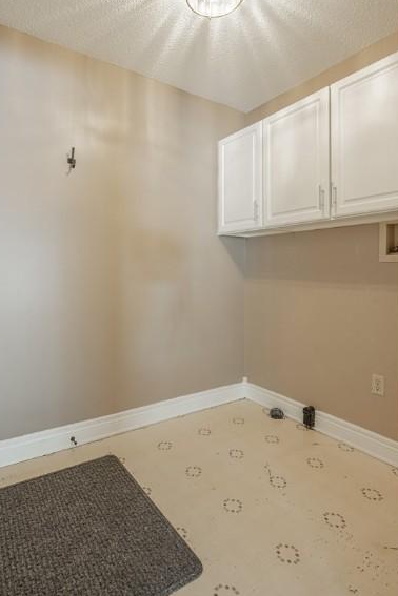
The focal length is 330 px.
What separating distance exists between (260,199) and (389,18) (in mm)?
1170

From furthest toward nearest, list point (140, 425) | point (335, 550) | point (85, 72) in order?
point (140, 425) > point (85, 72) > point (335, 550)

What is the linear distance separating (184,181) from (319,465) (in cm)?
204

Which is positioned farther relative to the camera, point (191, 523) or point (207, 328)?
point (207, 328)

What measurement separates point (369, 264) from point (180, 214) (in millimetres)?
1309

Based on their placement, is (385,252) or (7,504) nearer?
(7,504)

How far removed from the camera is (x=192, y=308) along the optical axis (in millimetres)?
2633

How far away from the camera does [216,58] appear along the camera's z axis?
2.01 m

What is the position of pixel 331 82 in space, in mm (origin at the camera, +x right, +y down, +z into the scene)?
(877, -1448, 2151)

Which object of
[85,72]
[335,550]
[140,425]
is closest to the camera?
[335,550]

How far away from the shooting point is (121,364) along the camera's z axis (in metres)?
2.31

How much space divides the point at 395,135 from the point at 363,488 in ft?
5.78

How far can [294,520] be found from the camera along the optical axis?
5.32 feet

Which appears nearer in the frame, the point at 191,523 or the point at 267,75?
the point at 191,523

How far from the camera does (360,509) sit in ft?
5.62

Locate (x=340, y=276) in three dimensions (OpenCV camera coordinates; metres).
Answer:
(0.91, -0.15, 2.24)

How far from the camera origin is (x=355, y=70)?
6.68 feet

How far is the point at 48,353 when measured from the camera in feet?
6.58

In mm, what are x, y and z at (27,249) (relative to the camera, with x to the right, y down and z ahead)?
(-1006, -291, 1876)

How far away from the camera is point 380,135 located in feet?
5.45

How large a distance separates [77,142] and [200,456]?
6.76ft

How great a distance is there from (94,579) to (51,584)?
148mm

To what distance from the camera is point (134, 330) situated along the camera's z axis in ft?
7.68
